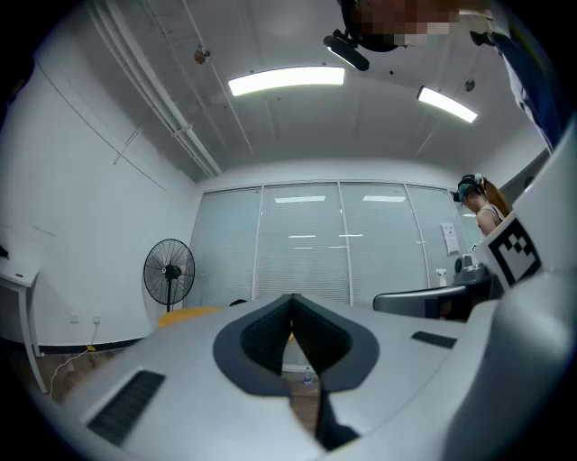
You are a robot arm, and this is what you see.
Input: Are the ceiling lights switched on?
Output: Yes, they are lit
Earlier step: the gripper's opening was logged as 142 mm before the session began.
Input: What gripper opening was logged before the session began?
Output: 142 mm
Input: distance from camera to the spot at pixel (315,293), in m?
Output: 1.32 m
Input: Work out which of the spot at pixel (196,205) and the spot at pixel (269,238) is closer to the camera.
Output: the spot at pixel (269,238)
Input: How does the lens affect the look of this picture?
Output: Wide fisheye distortion with dark corners
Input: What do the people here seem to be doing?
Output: They seem to be working in a room while wearing head-mounted gear, though the exact task isn't clear.
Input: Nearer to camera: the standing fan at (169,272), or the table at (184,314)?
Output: the table
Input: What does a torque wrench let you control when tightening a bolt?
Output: How much turning force is applied
